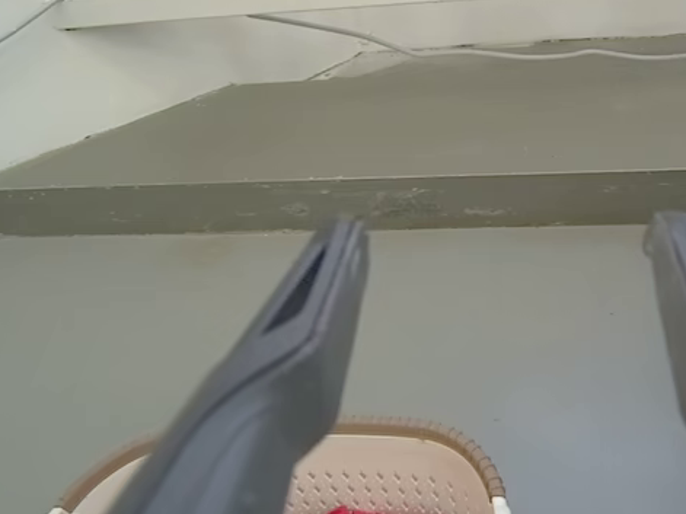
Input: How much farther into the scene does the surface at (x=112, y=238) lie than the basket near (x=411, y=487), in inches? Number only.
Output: 18.6
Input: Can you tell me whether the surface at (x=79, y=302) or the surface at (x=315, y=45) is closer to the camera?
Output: surface at (x=79, y=302)
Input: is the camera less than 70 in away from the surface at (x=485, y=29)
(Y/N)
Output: Y
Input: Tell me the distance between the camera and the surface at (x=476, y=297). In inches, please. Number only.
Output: 28.7
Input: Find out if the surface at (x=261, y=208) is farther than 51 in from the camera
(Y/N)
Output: N
